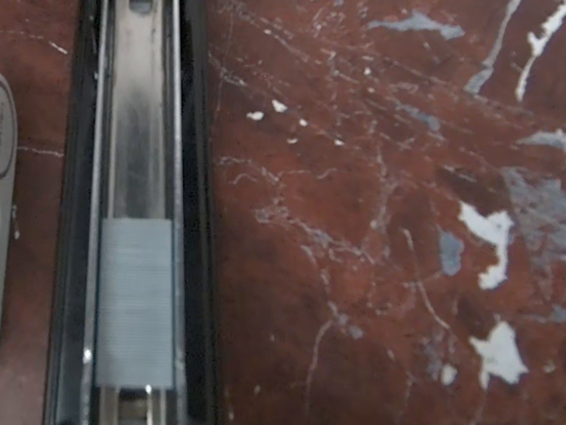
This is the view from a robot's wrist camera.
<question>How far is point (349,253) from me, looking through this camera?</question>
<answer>13.3 cm</answer>
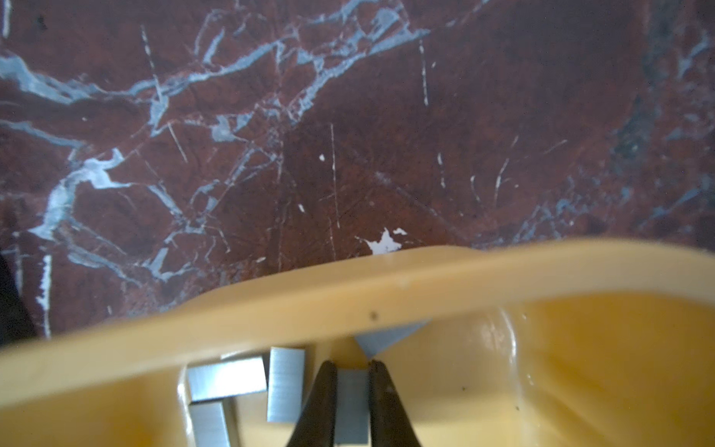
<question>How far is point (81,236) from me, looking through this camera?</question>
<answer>9.2 cm</answer>
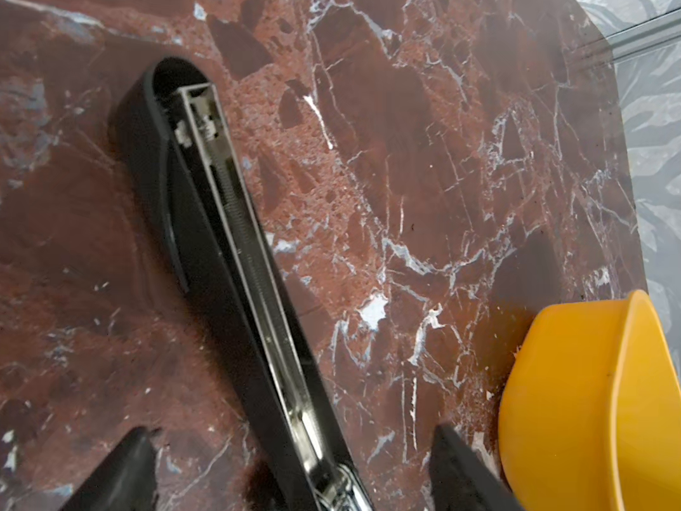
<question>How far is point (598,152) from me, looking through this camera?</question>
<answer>54.6 cm</answer>
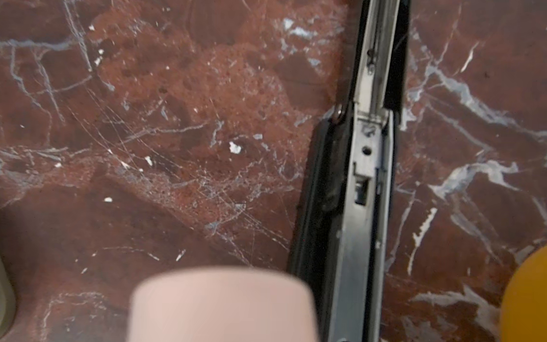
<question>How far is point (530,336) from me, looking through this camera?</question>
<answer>12.9 cm</answer>
